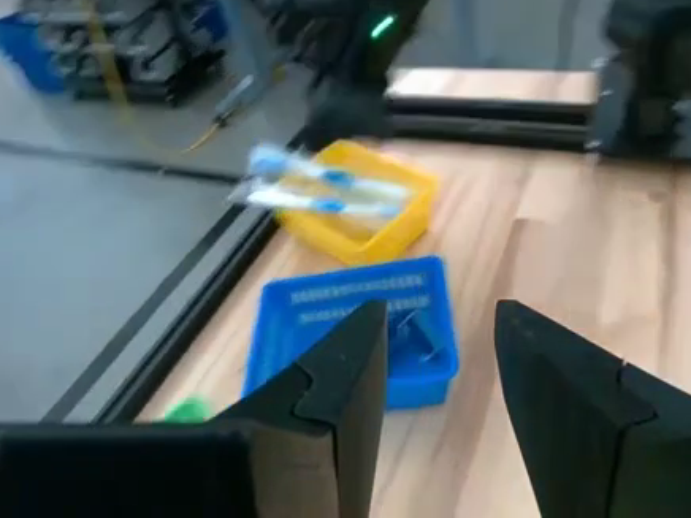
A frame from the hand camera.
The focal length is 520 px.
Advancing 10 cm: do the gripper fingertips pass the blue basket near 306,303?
Nope.
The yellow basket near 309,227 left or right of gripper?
Left.
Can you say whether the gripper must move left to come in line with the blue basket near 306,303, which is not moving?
Yep.
